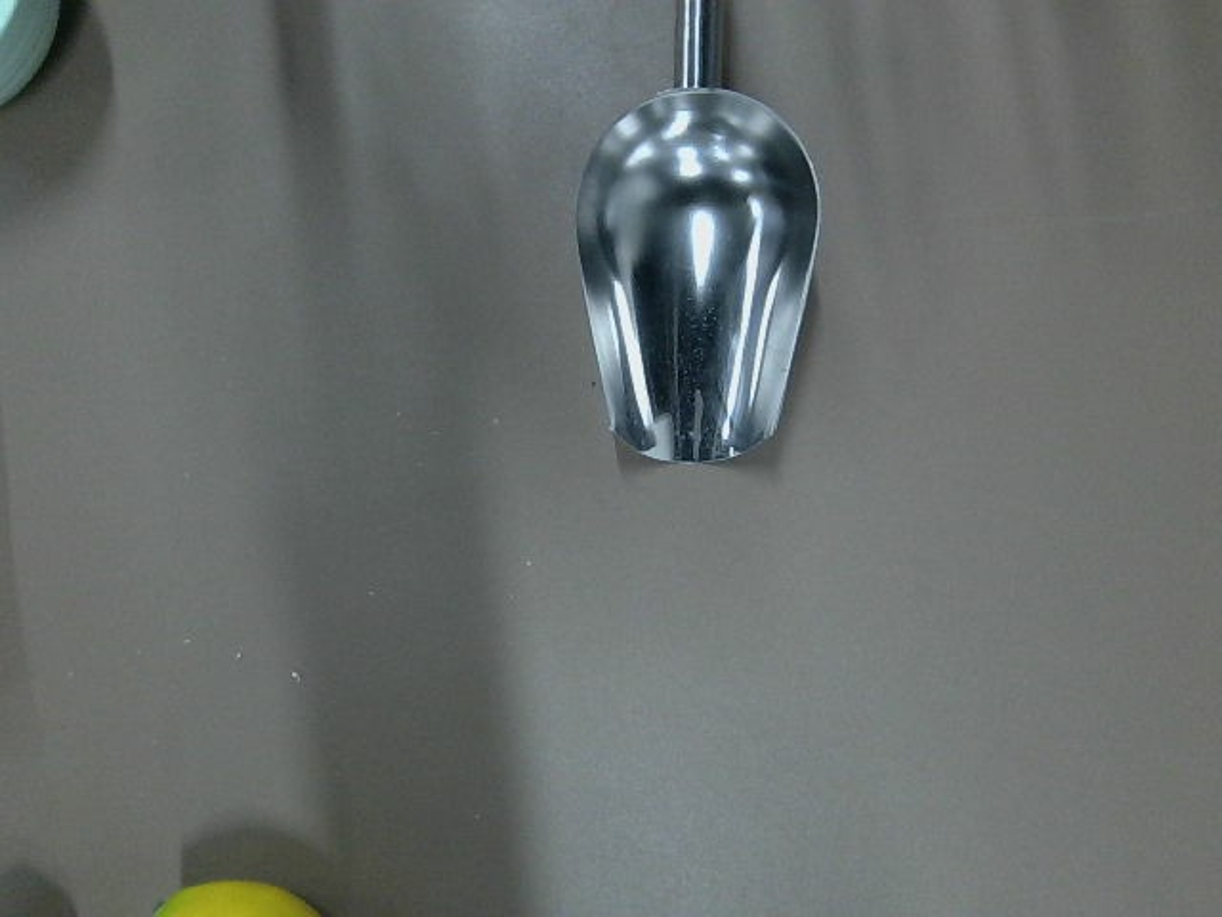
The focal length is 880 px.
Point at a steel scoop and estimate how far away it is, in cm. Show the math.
Position in the image: (701, 304)
Endpoints: (577, 231), (818, 231)
Size in pixels = 818 - 577 = 241 px
Physical size: about 9.6 cm
Distance from the camera = focal length * physical size / size in pixels = 880 * 9.6 / 241 = 35.1 cm
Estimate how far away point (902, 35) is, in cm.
38.5
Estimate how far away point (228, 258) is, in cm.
39.5
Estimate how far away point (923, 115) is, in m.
0.38
